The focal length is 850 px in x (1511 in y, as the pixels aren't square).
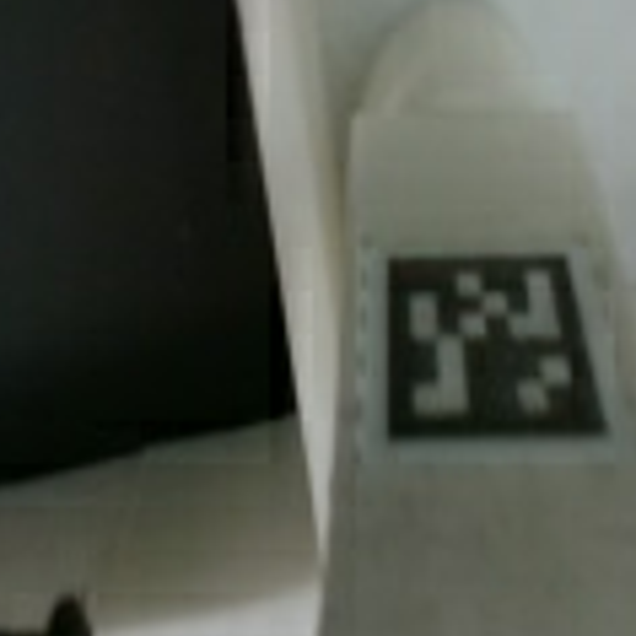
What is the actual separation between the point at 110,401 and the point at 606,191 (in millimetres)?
92

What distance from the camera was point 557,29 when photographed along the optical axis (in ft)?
0.442

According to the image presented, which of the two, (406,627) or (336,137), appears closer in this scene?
(406,627)

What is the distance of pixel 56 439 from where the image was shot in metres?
0.166

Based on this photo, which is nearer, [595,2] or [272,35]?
[272,35]

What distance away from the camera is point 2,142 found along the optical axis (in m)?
0.151

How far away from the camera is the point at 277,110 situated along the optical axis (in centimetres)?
11.5

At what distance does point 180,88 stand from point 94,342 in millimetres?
33

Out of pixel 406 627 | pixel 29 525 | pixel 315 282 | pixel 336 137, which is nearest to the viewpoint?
pixel 406 627

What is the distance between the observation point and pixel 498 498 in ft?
0.243

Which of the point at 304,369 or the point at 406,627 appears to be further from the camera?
the point at 304,369

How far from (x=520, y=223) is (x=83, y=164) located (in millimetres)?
83

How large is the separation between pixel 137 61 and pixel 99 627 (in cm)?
5.2

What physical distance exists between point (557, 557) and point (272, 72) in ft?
0.194

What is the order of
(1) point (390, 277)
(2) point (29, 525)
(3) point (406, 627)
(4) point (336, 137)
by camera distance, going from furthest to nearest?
1. (2) point (29, 525)
2. (4) point (336, 137)
3. (1) point (390, 277)
4. (3) point (406, 627)

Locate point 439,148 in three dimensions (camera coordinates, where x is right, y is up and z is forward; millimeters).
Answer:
(16, 13, 111)

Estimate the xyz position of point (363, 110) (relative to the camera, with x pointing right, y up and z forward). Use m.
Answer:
(0.007, 0.019, 0.137)

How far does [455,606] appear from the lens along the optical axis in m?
0.068

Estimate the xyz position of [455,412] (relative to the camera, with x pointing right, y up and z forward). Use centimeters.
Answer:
(1.3, -0.5, 8.1)

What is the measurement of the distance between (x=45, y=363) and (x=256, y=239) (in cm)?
4.2

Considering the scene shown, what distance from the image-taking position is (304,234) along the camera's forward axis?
11.9 cm

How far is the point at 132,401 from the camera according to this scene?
16.3 centimetres

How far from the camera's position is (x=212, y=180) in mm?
149
